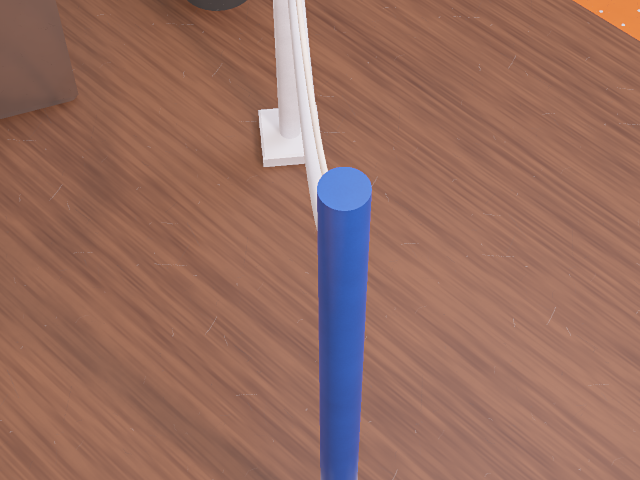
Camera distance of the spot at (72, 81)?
~112.6 centimetres
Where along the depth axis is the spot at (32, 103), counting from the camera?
~113.5 centimetres
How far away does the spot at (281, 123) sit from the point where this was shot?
~109.5 centimetres
